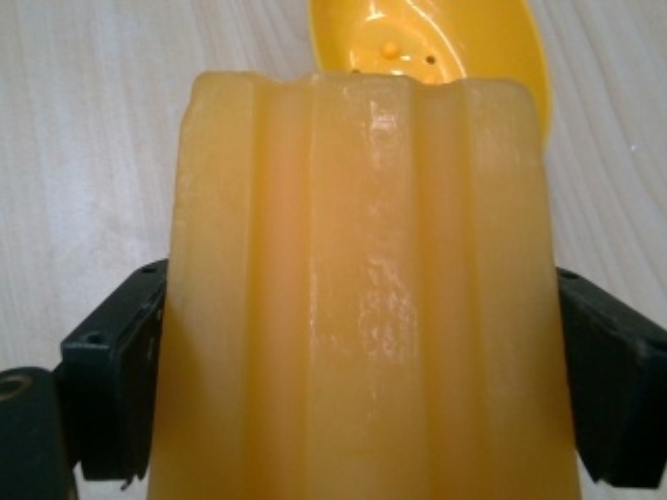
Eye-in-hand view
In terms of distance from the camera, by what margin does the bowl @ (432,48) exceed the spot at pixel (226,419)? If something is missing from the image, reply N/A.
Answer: The bowl @ (432,48) sits 14.0 cm further back.
